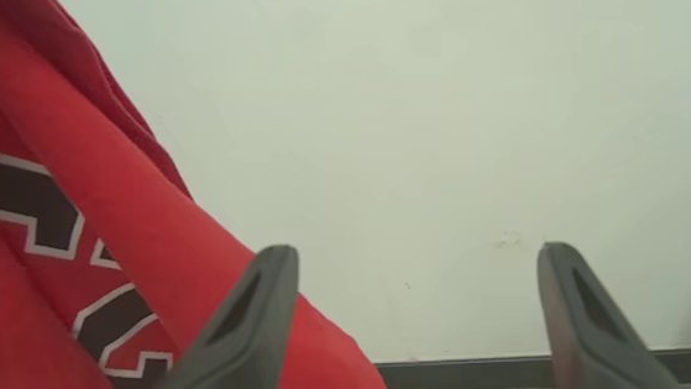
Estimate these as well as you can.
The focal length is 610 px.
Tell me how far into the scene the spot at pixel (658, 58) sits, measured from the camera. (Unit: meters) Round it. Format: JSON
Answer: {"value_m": 0.49}
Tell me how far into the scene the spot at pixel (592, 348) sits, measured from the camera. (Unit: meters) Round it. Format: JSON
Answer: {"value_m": 0.08}
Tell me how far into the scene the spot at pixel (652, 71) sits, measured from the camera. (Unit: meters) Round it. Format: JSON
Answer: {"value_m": 0.49}
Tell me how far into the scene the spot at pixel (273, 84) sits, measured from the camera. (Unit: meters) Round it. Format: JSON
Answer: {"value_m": 0.64}
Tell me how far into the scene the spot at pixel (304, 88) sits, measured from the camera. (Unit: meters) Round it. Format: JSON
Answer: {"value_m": 0.63}
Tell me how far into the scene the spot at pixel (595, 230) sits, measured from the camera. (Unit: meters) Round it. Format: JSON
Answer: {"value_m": 0.59}
